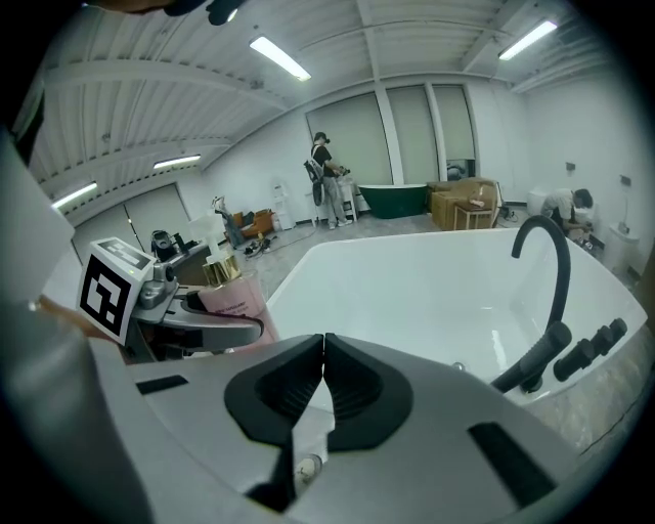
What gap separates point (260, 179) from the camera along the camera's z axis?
3.714m

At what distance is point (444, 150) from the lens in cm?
215.4

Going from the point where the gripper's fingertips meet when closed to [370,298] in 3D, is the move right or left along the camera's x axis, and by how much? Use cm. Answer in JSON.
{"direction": "right", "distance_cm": 25.6}

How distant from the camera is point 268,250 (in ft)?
9.527

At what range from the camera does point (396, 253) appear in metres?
0.706

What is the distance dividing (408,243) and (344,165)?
3.107 m

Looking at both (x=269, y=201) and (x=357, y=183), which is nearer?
(x=357, y=183)

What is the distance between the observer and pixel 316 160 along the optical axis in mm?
2415

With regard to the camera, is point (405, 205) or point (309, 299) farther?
point (405, 205)

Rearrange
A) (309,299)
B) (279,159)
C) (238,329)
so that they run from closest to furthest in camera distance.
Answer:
(238,329) < (309,299) < (279,159)

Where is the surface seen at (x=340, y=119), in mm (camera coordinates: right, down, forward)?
(293, -2909, 2557)

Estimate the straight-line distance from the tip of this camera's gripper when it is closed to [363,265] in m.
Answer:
0.695

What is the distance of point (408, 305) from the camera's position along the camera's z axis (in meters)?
0.753

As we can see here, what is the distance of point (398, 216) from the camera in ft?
8.694

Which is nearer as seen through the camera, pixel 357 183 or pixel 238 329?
pixel 238 329

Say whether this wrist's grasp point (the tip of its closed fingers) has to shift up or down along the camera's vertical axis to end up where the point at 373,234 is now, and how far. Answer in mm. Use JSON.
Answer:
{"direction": "up", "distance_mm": 417}

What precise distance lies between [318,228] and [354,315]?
2627 millimetres

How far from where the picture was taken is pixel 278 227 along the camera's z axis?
4.031 metres

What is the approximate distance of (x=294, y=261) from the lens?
218.6 centimetres

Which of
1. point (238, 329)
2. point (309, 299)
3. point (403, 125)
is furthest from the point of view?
point (403, 125)

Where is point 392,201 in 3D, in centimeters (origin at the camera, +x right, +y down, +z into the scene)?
(116.2, -101.1, 249.2)

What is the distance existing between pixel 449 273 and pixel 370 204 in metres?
2.428

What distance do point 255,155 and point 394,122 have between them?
11.035 ft

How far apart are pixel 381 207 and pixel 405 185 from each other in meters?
0.685

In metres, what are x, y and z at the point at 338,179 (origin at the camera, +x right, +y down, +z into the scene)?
(0.225, -1.484, 2.699)

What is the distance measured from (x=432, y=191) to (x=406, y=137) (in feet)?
4.173

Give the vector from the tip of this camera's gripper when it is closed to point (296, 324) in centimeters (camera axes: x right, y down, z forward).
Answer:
(-10.7, 20.0, 44.8)
